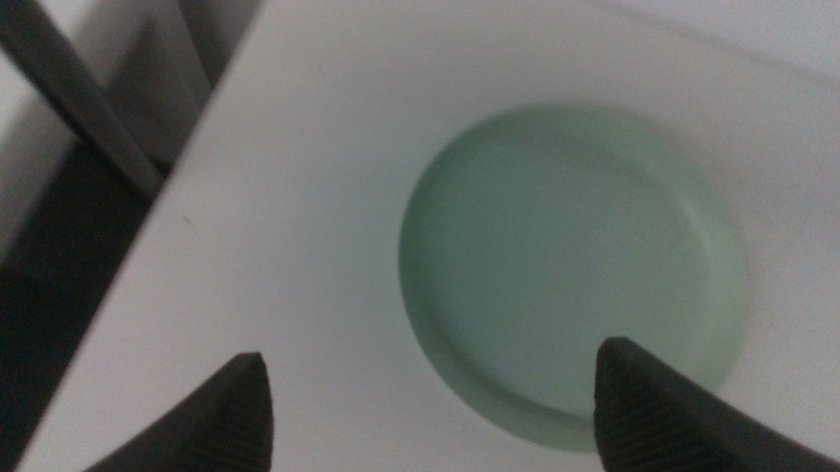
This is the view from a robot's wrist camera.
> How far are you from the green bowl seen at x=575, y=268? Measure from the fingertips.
Distance from the claw tips to the green bowl seen at x=575, y=268 is estimated at 23 centimeters.
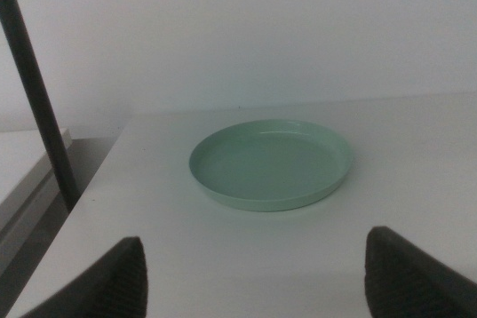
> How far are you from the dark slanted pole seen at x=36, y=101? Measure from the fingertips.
Distance from the claw tips to the dark slanted pole seen at x=36, y=101 is estimated at 36 centimeters.
